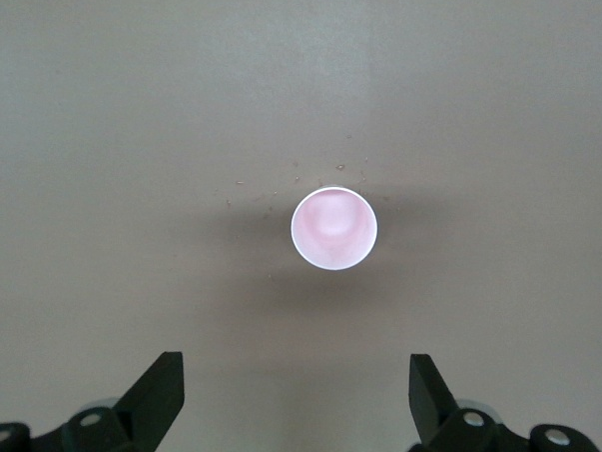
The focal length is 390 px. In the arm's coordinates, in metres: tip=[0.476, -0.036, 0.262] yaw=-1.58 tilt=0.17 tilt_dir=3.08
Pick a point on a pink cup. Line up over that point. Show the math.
Pink cup: at (335, 229)
Going straight down, the gripper lands at: (314, 215)
Offset right in the picture ~ 0.022 m
Offset up in the picture ~ -0.018 m
Picture right, in the arm's axes = (cos(yaw), sin(yaw)) = (cos(-1.58), sin(-1.58)) = (-0.009, -1.000)
Picture up, in the arm's axes = (-sin(yaw), cos(yaw)) = (1.000, -0.009)
Move = offset right * picture right + offset up * picture up = 0.022 * (-0.009, -1.000) + (-0.018) * (1.000, -0.009) = (-0.018, -0.022) m
New position = tip + move = (0.476, -0.036) + (-0.018, -0.022) = (0.458, -0.058) m
Distance to move = sqrt((-0.018)**2 + (-0.022)**2) = 0.028 m
Already lined up (within 0.02 m)? 0.028 >= 0.02, so no
